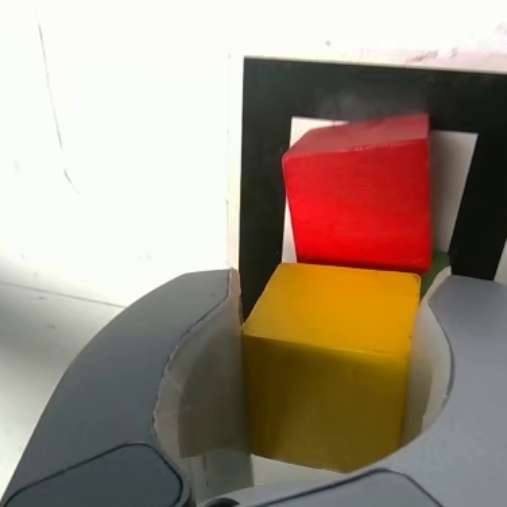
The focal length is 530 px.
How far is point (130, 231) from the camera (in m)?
0.227
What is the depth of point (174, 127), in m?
0.197
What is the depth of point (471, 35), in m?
0.156
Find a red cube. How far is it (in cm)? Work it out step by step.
Pixel: (356, 175)
Edges: (288, 197), (428, 193)
Size in pixels = √((428 − 288)² + (197 − 193)²) = 140 px
Actual size ≈ 3.9 cm
Depth = focal length × actual size ÷ size in pixels = 530 × 3.9 ÷ 140 = 14.8 cm
